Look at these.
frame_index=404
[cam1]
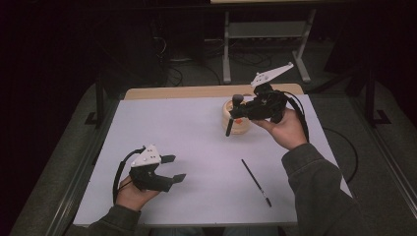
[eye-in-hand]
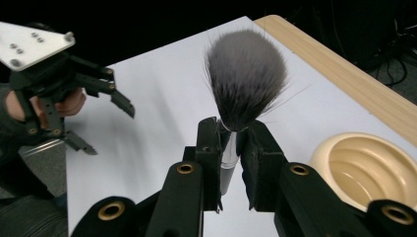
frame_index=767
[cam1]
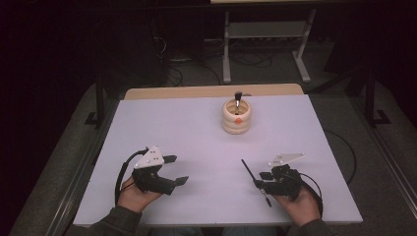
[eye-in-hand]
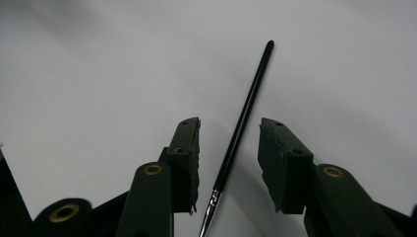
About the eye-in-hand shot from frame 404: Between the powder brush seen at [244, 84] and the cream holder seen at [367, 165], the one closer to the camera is the powder brush.
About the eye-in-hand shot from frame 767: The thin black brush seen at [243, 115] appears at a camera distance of 140 mm.
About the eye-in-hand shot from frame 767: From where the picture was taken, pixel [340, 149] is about 122 mm away.
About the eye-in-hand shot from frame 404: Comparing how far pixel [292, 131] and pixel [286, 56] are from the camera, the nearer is pixel [292, 131].
